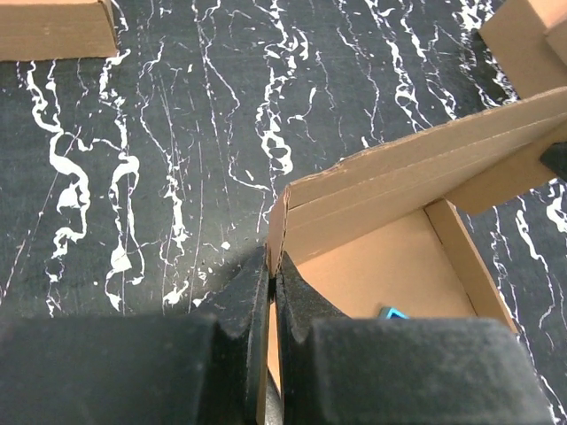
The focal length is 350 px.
Of the point at (302, 65) and the point at (185, 212), the one sitting further away is the point at (302, 65).
The distance between the camera and the point at (377, 284) comes out to 29.9 centimeters.
The distance from the point at (274, 412) to the point at (302, 65) is 31.1 centimeters.
Checking the point at (306, 146) against the point at (274, 412), the farther from the camera turns out to be the point at (306, 146).
Of the point at (320, 52) and the point at (181, 188), nearest the camera position is the point at (181, 188).
From the point at (320, 52) to the point at (185, 212) it is 21.5 centimeters.
